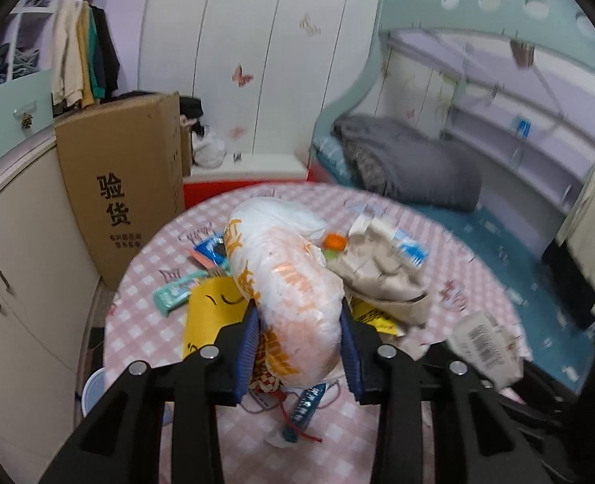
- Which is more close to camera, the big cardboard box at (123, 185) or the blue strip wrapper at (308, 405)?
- The blue strip wrapper
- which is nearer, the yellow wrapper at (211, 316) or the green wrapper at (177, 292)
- The yellow wrapper
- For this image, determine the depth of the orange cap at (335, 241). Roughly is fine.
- 32 centimeters
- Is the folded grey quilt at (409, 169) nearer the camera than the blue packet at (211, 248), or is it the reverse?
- The blue packet
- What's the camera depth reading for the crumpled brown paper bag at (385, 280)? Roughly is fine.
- 18 centimeters
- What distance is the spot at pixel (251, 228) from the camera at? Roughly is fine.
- 13 centimeters
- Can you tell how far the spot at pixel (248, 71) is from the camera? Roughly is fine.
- 111 centimeters
